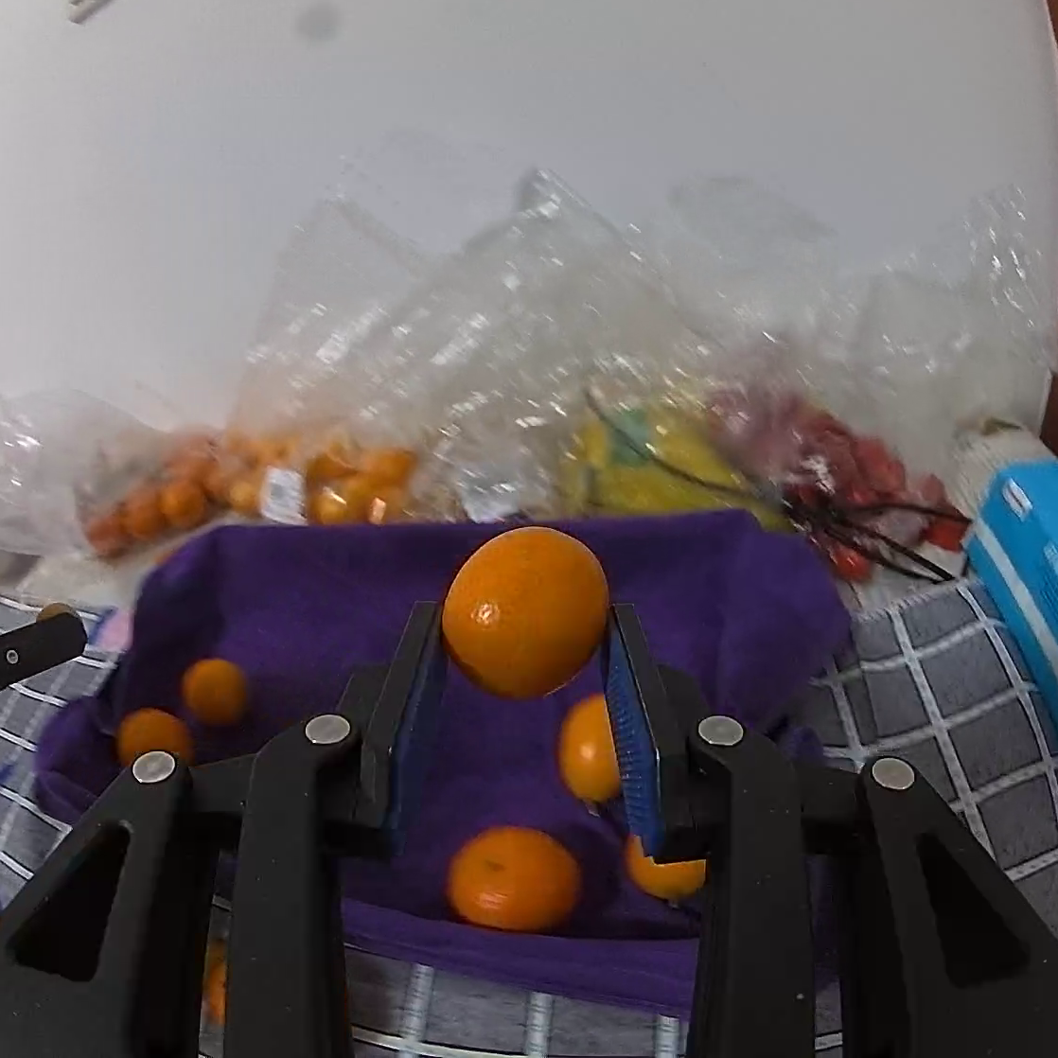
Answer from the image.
Please work out how wide the bright orange mandarin at (525, 611) is. [cm] Just the number.
3.5
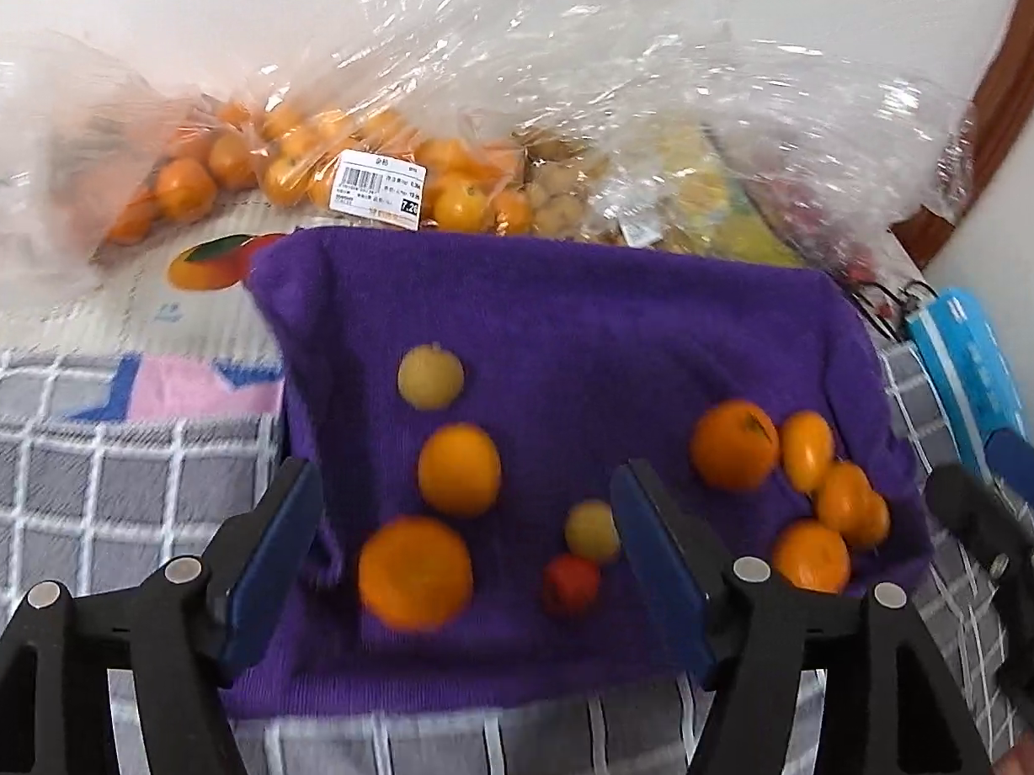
Please work out how wide the yellow-green fruit at (430, 376) is. [cm] Just the number.
2.9
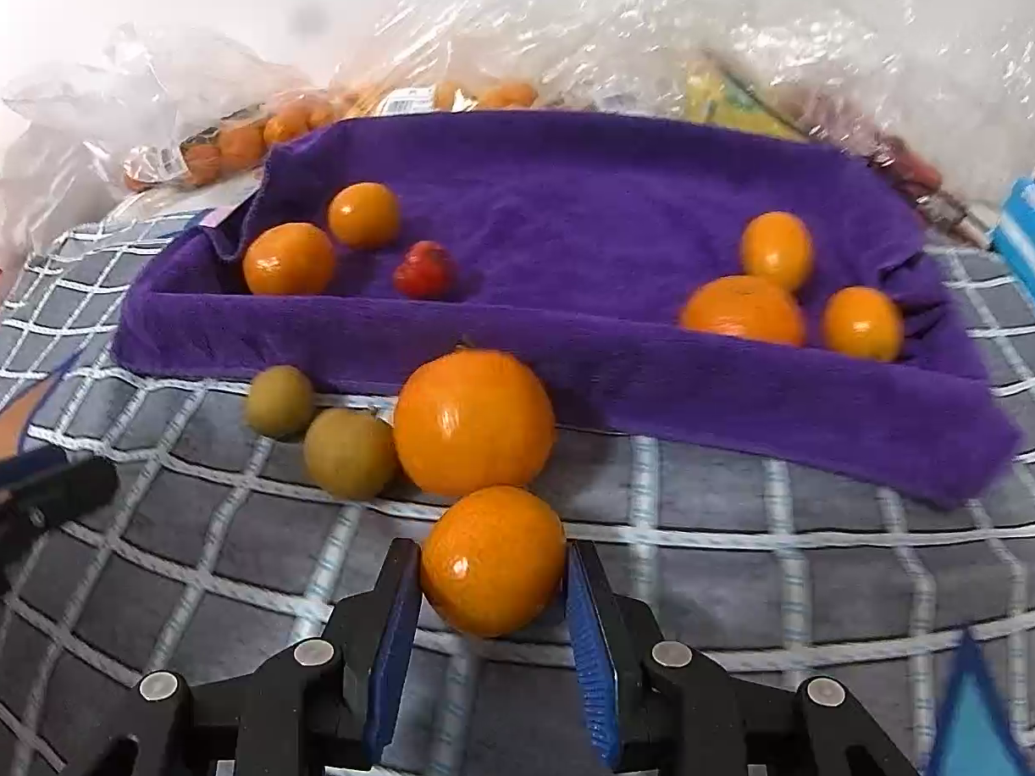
Please work out how wide the small orange at (493, 559) is. [cm] Just the number.
3.4
